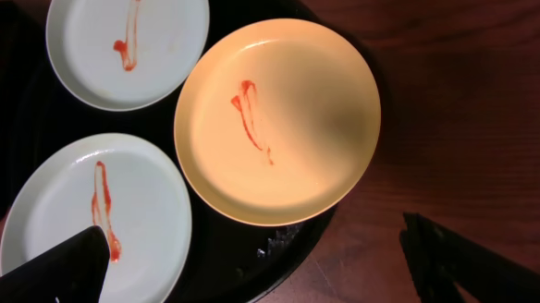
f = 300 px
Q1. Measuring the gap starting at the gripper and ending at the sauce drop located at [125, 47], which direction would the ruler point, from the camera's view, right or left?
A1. Left.

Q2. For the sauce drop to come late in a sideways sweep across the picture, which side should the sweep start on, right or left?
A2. Right.

